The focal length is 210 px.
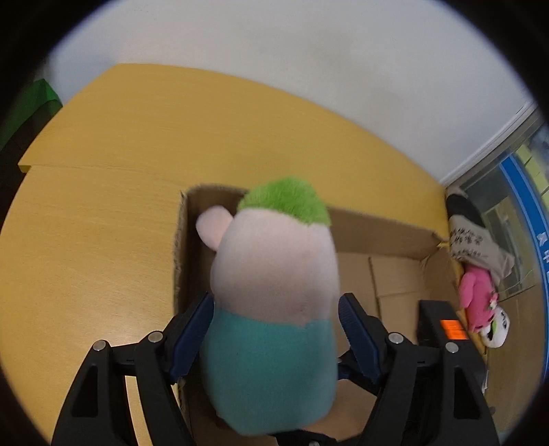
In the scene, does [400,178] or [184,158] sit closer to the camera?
[184,158]

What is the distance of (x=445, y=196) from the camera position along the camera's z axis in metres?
0.628

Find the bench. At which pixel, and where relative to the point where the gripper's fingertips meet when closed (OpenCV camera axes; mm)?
[103,205], offset (-192, -67, 39)

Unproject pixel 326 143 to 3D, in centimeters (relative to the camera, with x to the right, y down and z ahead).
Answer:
(9.9, -18.4, 38.6)

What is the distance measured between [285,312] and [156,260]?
0.135 metres

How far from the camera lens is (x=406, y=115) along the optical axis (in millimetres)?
462

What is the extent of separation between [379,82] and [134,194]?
577 mm

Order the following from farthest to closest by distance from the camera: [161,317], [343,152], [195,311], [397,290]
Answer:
[343,152] → [397,290] → [161,317] → [195,311]

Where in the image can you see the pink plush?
(475, 294)

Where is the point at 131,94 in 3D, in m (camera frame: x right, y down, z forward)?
(-0.269, -0.258, 0.247)

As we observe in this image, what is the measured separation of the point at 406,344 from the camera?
6.5 centimetres

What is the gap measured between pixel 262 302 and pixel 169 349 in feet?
0.224

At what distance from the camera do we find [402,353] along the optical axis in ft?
0.197

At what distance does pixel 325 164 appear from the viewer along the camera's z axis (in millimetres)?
348

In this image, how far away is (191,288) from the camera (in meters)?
0.179

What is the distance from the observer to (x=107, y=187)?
179 millimetres

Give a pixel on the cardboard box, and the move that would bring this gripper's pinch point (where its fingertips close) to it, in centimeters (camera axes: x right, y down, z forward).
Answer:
(384,236), offset (14.4, -3.2, 12.4)

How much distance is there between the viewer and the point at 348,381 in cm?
19.4

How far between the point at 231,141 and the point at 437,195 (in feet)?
2.389

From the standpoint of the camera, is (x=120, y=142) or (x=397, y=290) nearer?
(x=120, y=142)
